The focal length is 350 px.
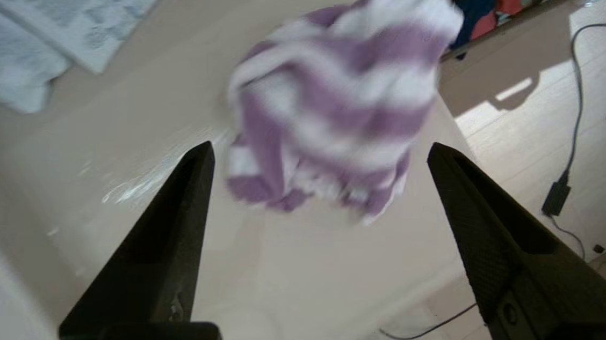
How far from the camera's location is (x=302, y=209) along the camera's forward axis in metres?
0.33

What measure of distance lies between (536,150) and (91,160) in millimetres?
1269

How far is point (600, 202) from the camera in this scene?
115.0 centimetres

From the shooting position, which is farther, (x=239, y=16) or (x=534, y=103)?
(x=534, y=103)

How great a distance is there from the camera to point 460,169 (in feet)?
0.35

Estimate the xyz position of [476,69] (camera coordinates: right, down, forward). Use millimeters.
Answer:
(556, -323, 1101)

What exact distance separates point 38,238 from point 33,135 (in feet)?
0.30

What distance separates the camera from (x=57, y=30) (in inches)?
10.55

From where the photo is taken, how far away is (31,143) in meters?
0.30

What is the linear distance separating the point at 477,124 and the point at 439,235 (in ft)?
3.05

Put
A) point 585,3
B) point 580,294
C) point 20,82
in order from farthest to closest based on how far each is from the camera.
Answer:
point 585,3, point 20,82, point 580,294

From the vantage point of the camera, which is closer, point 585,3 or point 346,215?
point 346,215

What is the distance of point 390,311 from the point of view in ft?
1.11

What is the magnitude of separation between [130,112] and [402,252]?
283 mm

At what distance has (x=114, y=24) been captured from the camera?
0.28 metres

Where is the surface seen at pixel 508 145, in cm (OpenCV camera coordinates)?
(67.5, -8.1, 113.2)

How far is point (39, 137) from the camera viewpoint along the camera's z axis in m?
0.30

